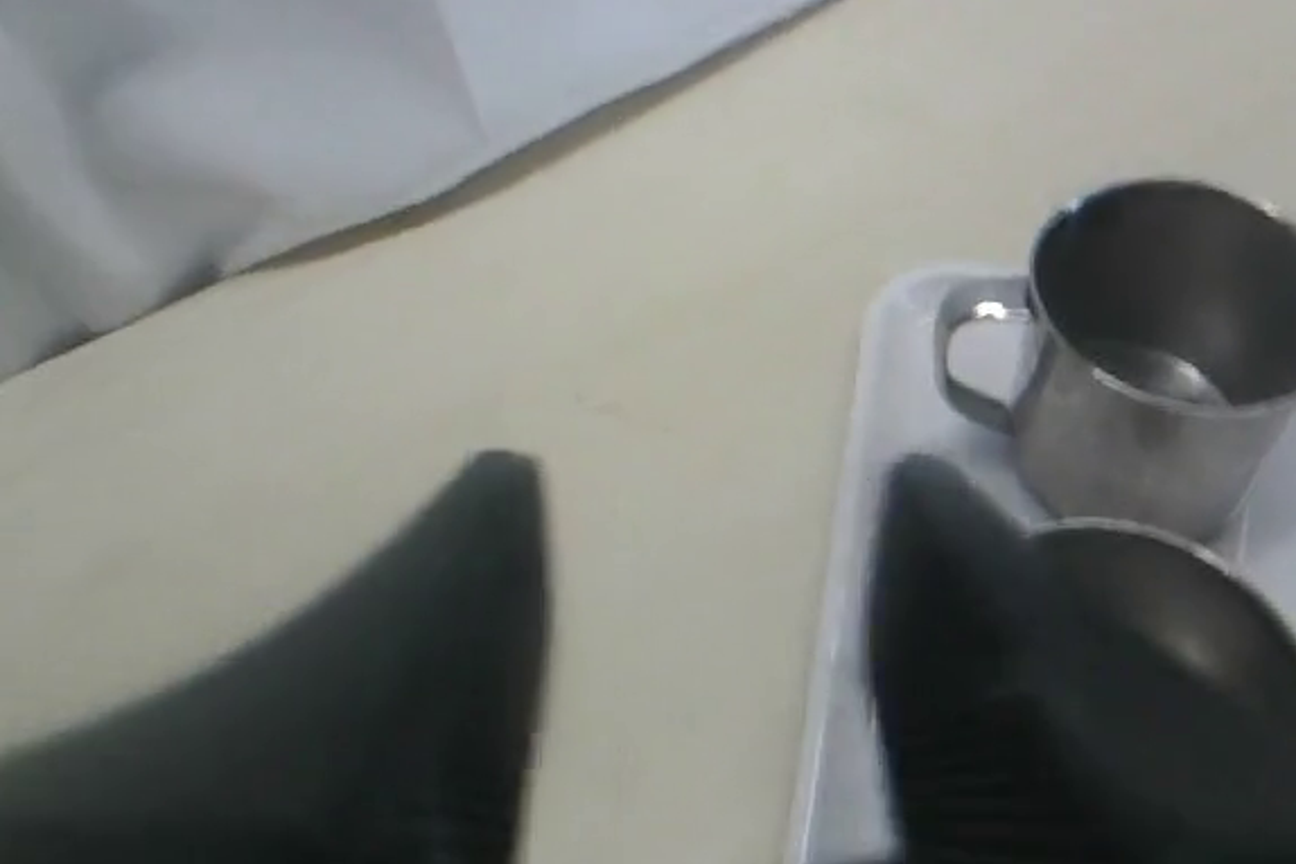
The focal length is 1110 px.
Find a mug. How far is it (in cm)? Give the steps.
Pixel: (1186, 314)
Endpoints: (1032, 488), (1236, 196)
Size in the image = sqrt((1236 - 1032)**2 + (488 - 196)**2) = 356 px
Actual size ~ 11.0 cm
Distance from the camera = focal length * actual size / size in the image = 1110 * 11.0 / 356 = 34.3 cm
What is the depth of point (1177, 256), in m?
0.35
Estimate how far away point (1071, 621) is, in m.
0.08
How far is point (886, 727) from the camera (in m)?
0.11
